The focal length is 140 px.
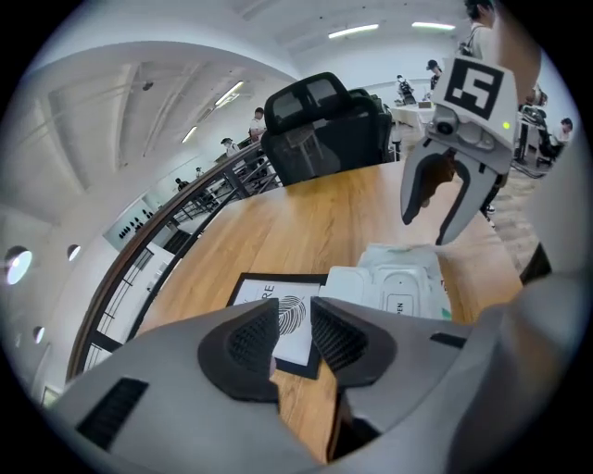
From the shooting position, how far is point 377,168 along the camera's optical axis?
1.433 ft

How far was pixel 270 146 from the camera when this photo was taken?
586 mm

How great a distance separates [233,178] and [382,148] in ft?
3.300

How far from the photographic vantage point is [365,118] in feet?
1.331

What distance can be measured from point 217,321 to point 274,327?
0.171 ft

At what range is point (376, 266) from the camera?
169 mm

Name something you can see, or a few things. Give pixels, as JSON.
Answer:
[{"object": "black mesh chair", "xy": [319, 125]}]

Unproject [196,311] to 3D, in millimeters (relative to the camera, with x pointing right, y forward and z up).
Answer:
(-252, 289, -204)

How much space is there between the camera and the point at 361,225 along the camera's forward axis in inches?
11.27

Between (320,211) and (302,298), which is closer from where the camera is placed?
(302,298)

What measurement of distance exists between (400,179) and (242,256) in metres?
0.517

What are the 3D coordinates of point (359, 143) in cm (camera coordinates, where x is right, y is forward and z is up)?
(25.9, 47.9, 36.0)

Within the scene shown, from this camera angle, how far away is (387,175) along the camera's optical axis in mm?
381

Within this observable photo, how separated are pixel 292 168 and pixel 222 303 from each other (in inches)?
23.79

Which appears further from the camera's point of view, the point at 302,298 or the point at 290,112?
the point at 290,112

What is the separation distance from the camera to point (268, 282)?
0.264 meters

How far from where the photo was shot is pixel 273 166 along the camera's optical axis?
656 mm
